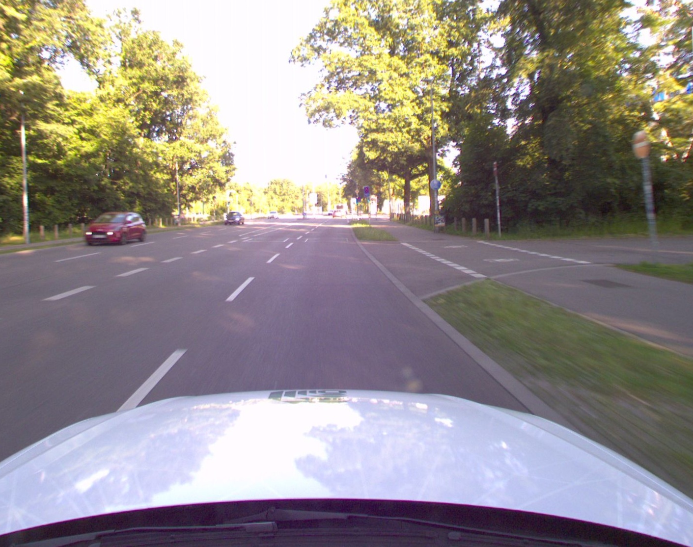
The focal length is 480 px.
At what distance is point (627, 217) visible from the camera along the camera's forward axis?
73.7 ft

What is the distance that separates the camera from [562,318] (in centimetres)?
649

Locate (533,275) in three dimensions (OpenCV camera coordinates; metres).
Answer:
(3.87, -0.02, 10.54)

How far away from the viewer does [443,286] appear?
953 cm

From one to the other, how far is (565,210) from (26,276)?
71.0 ft

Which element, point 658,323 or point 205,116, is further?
point 205,116

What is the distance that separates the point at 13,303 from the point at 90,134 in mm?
31403

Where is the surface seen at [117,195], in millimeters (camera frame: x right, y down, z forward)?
(-19627, -6552, 38445)

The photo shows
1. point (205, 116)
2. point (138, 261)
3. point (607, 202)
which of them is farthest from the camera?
point (205, 116)

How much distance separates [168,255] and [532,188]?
1543 centimetres

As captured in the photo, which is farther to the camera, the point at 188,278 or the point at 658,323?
the point at 188,278

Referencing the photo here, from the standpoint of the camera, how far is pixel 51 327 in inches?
238

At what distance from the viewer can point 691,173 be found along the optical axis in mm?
22412

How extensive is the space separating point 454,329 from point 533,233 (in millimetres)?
16419

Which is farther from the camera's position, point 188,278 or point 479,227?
point 479,227

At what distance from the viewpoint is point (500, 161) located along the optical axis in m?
23.0

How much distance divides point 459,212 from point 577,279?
52.6 ft

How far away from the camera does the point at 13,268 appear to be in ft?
39.9

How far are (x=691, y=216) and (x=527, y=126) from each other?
285 inches

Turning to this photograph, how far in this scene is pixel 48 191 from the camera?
31607 millimetres

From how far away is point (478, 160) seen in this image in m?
23.4

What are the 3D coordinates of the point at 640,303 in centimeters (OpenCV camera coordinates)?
(431, 38, 766)

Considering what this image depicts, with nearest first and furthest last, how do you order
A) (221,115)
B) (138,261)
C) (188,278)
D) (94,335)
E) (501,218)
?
(94,335) → (188,278) → (138,261) → (501,218) → (221,115)
